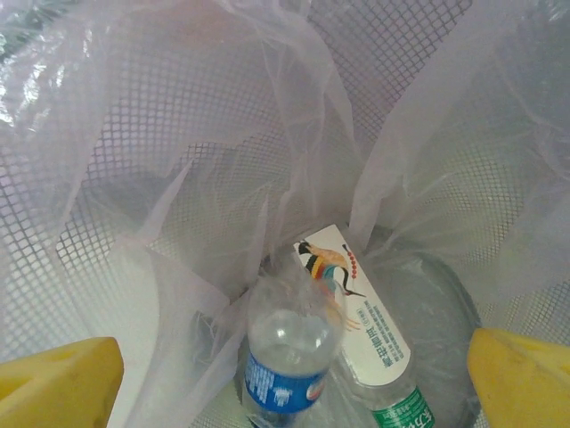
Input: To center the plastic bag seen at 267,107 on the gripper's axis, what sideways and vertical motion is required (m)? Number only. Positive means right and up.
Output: -0.010, +0.051
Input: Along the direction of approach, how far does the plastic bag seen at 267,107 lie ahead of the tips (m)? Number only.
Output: 0.087
